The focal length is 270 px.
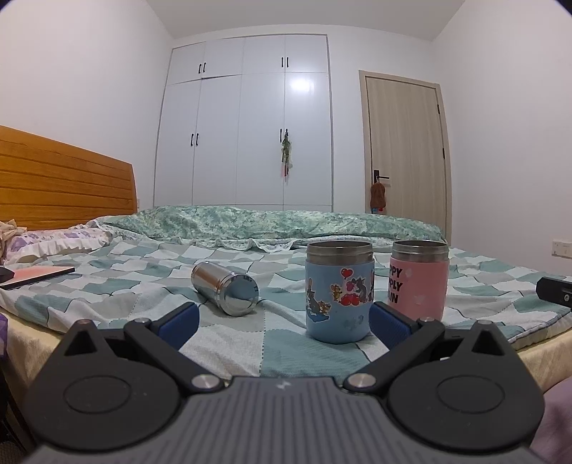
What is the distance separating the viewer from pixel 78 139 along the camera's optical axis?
131.3 cm

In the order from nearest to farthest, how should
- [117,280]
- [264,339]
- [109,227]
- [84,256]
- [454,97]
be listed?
[264,339], [117,280], [84,256], [109,227], [454,97]

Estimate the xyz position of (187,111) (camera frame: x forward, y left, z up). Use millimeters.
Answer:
(2394, 990, 1292)

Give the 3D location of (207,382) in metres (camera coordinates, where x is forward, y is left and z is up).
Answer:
(0.060, 0.020, -0.038)

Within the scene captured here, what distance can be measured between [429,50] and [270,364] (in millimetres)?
3497

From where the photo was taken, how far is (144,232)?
120.7cm

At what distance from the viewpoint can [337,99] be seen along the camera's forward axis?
7.599 ft

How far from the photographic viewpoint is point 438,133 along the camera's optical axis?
2286mm

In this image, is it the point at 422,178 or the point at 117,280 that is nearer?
the point at 117,280

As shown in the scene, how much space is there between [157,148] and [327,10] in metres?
2.33

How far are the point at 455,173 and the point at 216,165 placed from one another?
2389 millimetres

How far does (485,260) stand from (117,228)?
156.0cm

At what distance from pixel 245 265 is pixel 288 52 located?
2.55 m

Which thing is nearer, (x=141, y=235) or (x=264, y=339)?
(x=264, y=339)

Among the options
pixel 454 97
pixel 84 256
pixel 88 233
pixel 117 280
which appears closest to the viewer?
pixel 117 280

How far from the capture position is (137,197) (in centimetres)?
218.2

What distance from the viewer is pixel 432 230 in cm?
124.7

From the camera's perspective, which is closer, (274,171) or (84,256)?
(84,256)

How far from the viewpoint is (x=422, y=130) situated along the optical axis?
7.536ft

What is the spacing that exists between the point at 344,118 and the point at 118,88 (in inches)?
81.06

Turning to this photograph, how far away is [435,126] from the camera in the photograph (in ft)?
7.49

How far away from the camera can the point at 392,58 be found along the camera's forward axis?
2.25 m

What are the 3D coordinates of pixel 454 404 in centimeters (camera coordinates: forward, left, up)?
(4.3, -3.9, -3.9)
